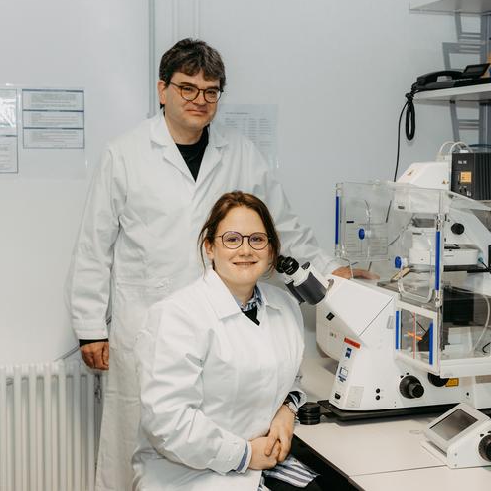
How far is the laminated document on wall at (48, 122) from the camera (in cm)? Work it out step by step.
Edge pixels: (20, 119), (85, 119)
Actual size ≈ 21.9 cm
Size in pixels = 85 - 20 = 65 px
Focal length ≈ 830 px
Depth = focal length * actual size / size in pixels = 830 * 21.9 / 65 = 279.6 cm
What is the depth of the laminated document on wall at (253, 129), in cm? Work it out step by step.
Edge pixels: (272, 104), (272, 167)
Actual size ≈ 23.0 cm
Size in pixels = 167 - 104 = 63 px
Depth = focal length * actual size / size in pixels = 830 * 23.0 / 63 = 303.0 cm
